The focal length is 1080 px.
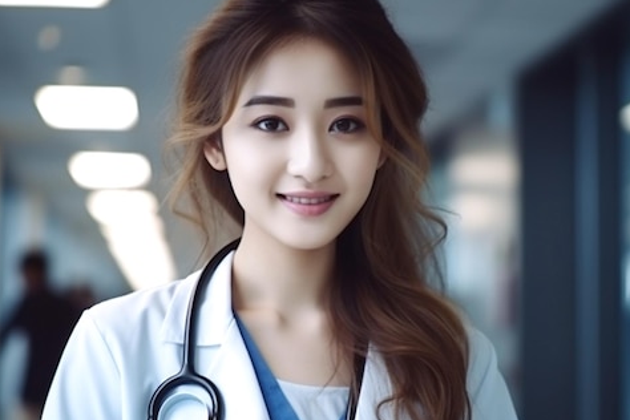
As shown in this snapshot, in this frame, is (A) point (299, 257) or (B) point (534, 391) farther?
(B) point (534, 391)

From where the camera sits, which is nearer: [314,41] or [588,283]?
[314,41]

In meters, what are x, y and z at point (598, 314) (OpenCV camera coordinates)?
(1.67, 0.61, 6.34)

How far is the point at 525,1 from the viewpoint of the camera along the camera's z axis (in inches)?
222

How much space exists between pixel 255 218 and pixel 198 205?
0.21 metres

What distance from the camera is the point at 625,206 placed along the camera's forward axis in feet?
20.2

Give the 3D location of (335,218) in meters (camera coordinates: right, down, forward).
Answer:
(0.03, 0.01, 1.40)

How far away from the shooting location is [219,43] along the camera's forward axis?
1.45 m

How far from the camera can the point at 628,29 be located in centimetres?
598

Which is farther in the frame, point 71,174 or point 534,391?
point 71,174

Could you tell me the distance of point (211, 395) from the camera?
1360 millimetres

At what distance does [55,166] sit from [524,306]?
238 inches

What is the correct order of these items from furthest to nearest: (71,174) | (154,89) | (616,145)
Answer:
1. (71,174)
2. (154,89)
3. (616,145)

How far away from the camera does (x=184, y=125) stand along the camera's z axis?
1511 mm

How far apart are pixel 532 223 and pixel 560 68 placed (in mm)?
1029

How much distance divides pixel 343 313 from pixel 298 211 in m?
0.23

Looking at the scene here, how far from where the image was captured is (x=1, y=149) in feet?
34.5

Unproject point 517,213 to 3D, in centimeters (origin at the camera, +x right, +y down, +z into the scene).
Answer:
(138, 2, 736)

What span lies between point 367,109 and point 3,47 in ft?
18.4

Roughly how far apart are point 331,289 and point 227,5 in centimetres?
43

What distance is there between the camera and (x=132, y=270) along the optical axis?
1125 inches

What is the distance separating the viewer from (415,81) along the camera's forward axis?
4.91 ft

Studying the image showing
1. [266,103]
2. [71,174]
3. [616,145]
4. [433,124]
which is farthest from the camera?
[71,174]
